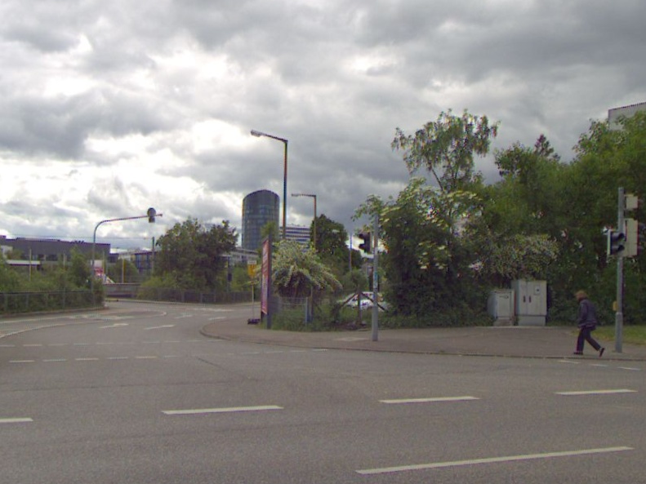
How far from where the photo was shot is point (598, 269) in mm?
29480

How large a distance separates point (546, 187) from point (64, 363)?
20.8 meters

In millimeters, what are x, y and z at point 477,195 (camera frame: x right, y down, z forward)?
(4997, -1476, 27645)

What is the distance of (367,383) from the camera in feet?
39.1

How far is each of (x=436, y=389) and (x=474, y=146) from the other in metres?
16.8

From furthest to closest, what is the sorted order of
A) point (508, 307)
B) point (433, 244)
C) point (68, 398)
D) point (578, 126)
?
point (578, 126), point (508, 307), point (433, 244), point (68, 398)

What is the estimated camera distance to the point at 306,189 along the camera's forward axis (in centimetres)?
6863

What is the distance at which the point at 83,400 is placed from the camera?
923 centimetres

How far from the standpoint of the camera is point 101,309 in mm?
42501

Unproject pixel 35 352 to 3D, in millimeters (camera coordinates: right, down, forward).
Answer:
(-5955, 2196, 16003)

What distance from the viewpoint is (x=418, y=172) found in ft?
82.4

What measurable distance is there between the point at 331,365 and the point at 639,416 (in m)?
6.22

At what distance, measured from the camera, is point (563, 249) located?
28.8 m

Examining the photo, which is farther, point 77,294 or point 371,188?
point 77,294

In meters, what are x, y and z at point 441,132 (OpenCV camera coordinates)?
(3.69, -3.35, 26.65)

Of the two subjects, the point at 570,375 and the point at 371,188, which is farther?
the point at 371,188

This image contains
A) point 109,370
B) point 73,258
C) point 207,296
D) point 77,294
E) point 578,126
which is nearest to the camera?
point 109,370

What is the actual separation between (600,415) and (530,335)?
41.3 feet

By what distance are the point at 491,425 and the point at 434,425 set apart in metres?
0.64

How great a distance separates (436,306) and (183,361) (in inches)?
500

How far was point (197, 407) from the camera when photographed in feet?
29.7

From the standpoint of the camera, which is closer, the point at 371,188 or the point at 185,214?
the point at 371,188

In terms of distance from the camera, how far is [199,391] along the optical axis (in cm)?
1048
